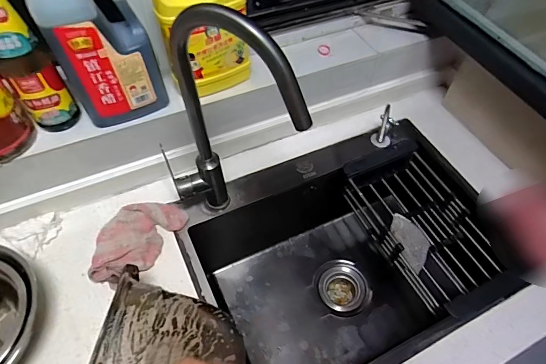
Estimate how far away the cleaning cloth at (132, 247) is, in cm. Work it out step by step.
Edge pixels: (161, 203), (98, 282)
Real span ≈ 18.0 cm
Span in pixels = √((161 − 98)² + (282 − 203)²) = 101 px
Focal length ≈ 370 px
Distance = focal length × real span ÷ span in pixels = 370 × 18.0 ÷ 101 = 65.9 cm
